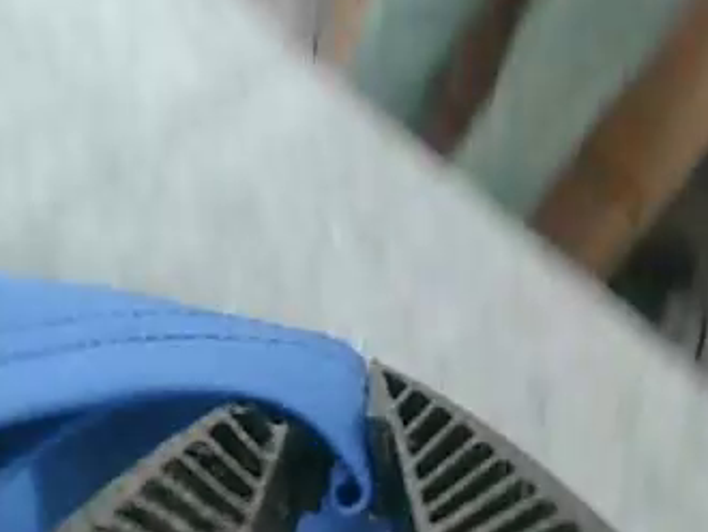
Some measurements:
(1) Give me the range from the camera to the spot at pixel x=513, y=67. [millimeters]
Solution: Estimated at 1087 mm.
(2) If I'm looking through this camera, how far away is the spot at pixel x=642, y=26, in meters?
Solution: 0.969 m or so.
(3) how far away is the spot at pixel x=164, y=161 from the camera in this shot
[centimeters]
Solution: Estimated at 47.6 cm.
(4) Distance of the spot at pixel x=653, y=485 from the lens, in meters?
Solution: About 0.441 m from the camera.
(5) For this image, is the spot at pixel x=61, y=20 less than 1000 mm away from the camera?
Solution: yep
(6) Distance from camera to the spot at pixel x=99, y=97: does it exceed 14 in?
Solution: yep
